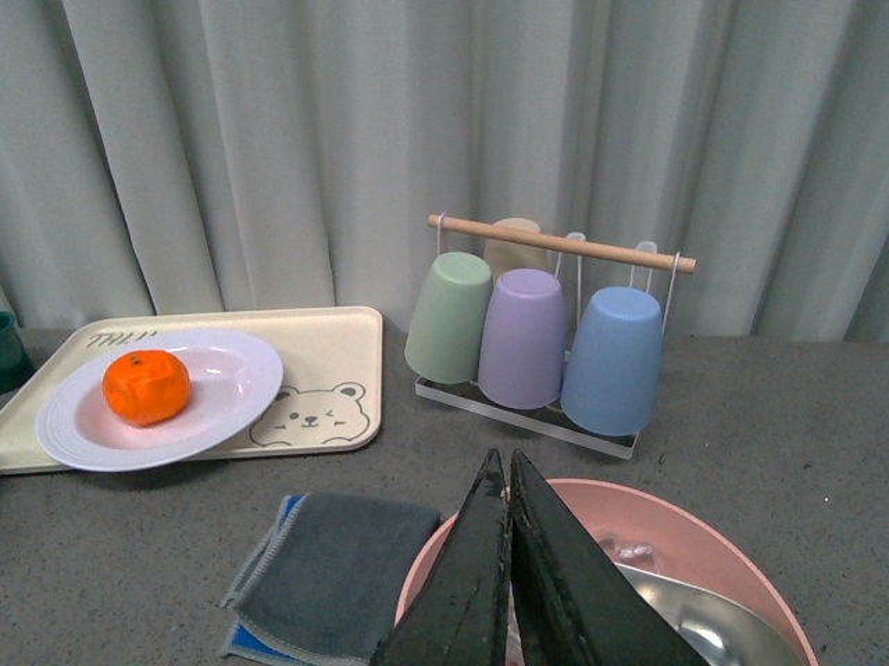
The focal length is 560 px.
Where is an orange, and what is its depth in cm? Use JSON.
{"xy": [146, 385], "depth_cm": 51.4}
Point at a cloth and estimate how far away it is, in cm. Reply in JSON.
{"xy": [313, 595], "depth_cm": 37.8}
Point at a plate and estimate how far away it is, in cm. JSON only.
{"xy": [236, 371], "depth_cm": 61.2}
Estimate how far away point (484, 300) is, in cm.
47.9
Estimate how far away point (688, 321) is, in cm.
72.7
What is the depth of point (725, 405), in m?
0.581
